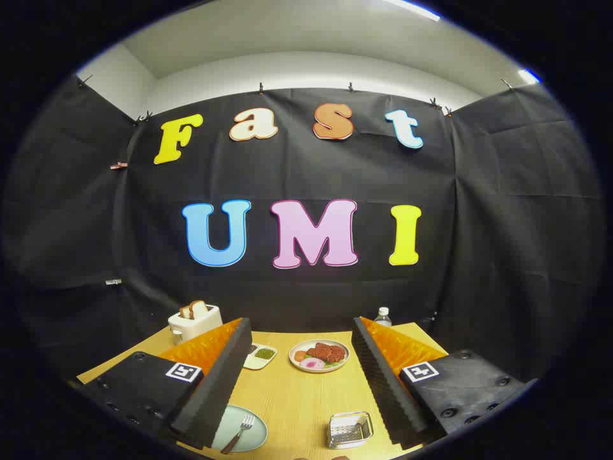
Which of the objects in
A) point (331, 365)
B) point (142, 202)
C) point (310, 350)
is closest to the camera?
point (331, 365)

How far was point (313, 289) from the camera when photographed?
83.8cm

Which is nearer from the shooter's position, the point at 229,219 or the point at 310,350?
the point at 310,350

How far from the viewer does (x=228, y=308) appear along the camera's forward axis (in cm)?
83.5

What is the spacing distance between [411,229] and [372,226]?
19.2cm

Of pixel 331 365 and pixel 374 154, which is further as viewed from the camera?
pixel 374 154

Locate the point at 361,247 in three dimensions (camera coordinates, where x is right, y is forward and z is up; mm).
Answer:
(228, 842, -82)

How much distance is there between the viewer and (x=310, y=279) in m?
0.837

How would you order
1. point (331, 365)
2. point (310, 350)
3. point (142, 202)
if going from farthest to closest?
point (142, 202) → point (310, 350) → point (331, 365)

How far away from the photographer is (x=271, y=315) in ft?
2.743

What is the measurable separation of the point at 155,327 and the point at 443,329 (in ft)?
5.255

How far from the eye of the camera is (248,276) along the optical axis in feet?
2.736

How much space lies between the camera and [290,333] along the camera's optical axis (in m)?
0.787

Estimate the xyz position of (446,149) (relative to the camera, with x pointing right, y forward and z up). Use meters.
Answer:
(0.732, 0.840, 0.492)

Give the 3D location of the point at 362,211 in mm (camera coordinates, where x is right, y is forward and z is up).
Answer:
(230, 839, 90)

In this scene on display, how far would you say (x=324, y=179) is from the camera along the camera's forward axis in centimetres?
83.4

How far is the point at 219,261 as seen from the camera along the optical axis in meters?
0.833

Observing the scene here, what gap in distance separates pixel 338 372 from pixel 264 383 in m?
0.225

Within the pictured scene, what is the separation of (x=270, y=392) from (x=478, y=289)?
0.960m

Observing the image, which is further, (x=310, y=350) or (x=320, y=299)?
(x=320, y=299)

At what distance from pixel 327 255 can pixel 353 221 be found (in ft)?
0.621

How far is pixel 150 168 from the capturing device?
0.813 meters

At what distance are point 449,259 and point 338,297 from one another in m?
0.600
